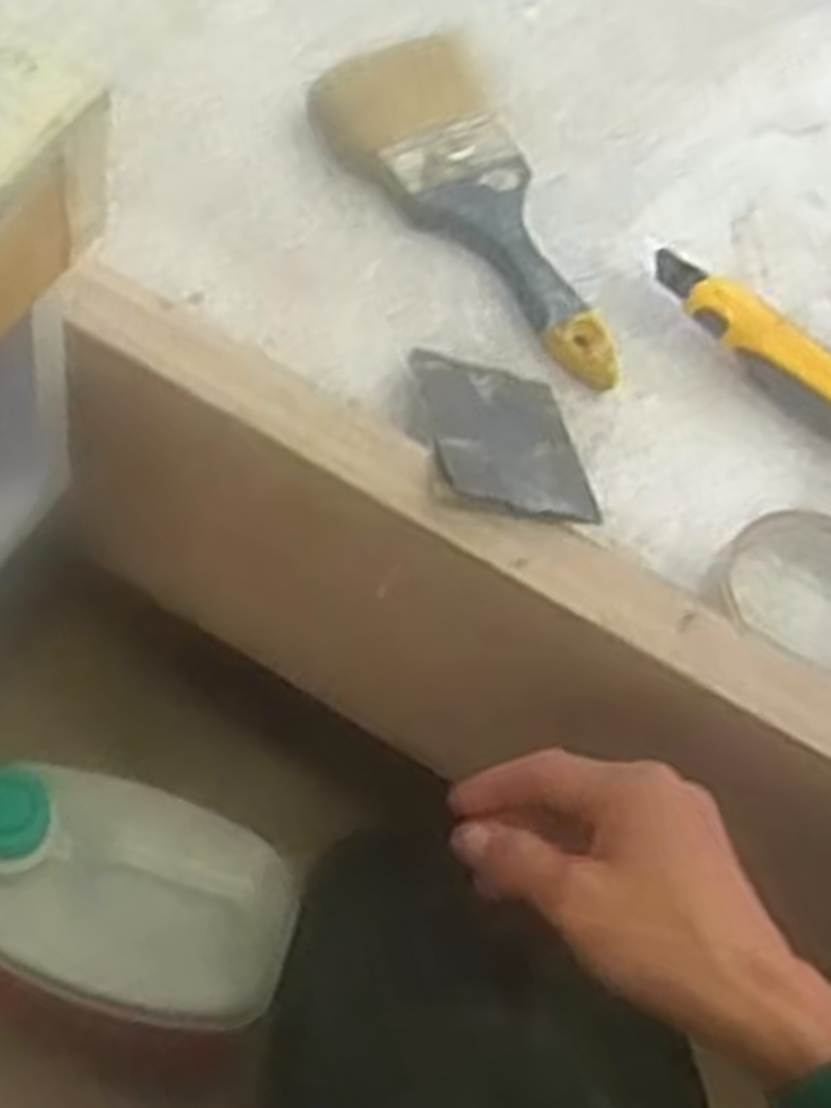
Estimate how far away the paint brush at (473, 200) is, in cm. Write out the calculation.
Edges: (414, 37), (601, 391)
True size across the view ≈ 19.8 cm
Size in pixels = √((601 - 414)² + (391 - 37)²) = 400 px
Focal length ≈ 1410 px
Depth = focal length · true size / size in pixels = 1410 · 19.8 / 400 = 69.8 cm
